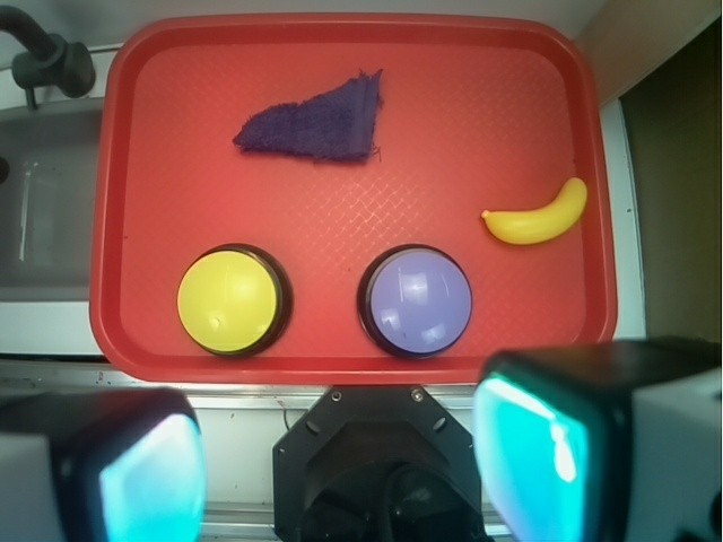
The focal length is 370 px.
Operator: Estimate depth: the yellow button at 228,300. Tell me briefly.
Robot: Close to 24.9 centimeters.
Operator: How far apart are the yellow button at 228,300 and pixel 559,94 in real space, point to point? Tell me briefly.
Robot: Approximately 31.9 centimeters.
Operator: What's the depth to pixel 582,102? Tell me briefly.
Robot: Looks like 29.6 centimeters.
Operator: Determine whether pixel 559,94 is located at a distance greater than 17 centimeters from the camera.
Robot: yes
Operator: How far would I have to move to get from pixel 537,67 to pixel 582,102 in a straight line? Tell me briefly.
Robot: Roughly 4.9 centimeters in a straight line.
Operator: distance pixel 76,171 and pixel 58,217
Tell me briefly.
Robot: Around 4.1 centimeters.
Operator: What distance is pixel 76,171 from the camera at? Tell me briefly.
Robot: The camera is 29.7 centimeters from pixel 76,171.
